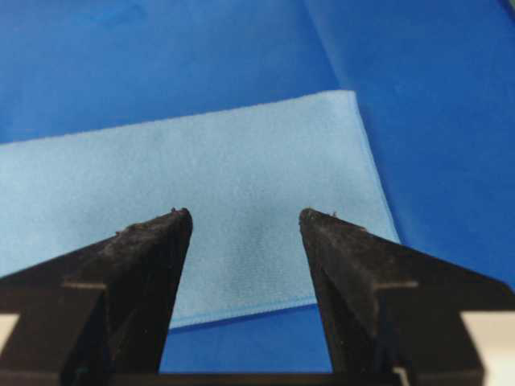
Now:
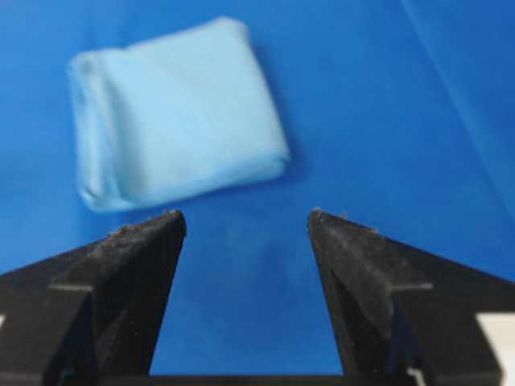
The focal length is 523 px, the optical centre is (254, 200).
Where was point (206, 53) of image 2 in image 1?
[102, 159]
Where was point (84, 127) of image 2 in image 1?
out of view
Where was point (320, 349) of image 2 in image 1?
out of view
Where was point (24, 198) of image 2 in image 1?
out of view
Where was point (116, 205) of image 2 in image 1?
out of view
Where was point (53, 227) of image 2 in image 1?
out of view
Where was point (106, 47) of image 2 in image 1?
out of view
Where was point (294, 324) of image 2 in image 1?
out of view
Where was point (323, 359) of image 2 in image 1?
out of view
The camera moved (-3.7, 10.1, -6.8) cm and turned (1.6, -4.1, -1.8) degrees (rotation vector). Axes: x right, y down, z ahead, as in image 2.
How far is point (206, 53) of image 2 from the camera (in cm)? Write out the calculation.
Same point in image 1: (102, 159)
Lens distortion: small
With the camera's turn undone = (102, 159) rotated by (-1.6, 4.1, 1.8) degrees = (143, 170)
Disparity in y = 170 - 53 = 117 px
Pixels from centre = 170 - 200 = -30 px
Depth = (focal length * move down - pixels from centre * move ahead) / disparity = (523 * 10.1 - (-30) * (-6.8)) / 117 = (5282.3 - 204) / 117 = 5078.3 / 117 = 43.4 cm
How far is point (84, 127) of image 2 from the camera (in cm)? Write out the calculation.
Same point in image 1: out of view, so can't triangulate
Depth by eye: about 39.2 cm
